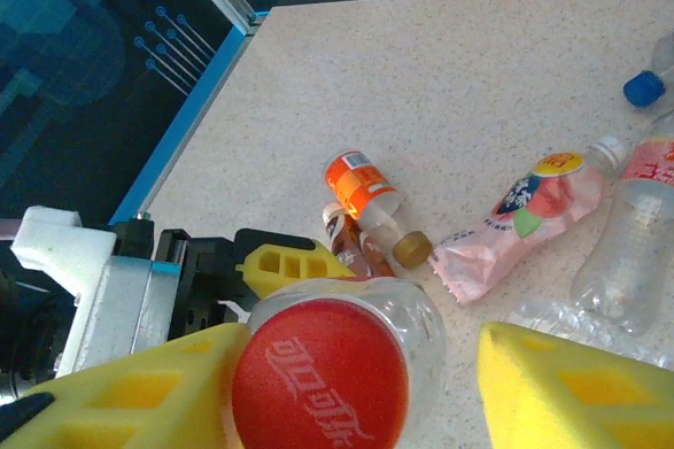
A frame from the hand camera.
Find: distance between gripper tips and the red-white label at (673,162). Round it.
Roughly 15 inches.

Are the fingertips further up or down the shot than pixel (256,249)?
Down.

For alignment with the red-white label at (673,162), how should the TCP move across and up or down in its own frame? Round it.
10 inches right, 3 inches down.

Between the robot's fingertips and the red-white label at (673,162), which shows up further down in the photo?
The robot's fingertips.

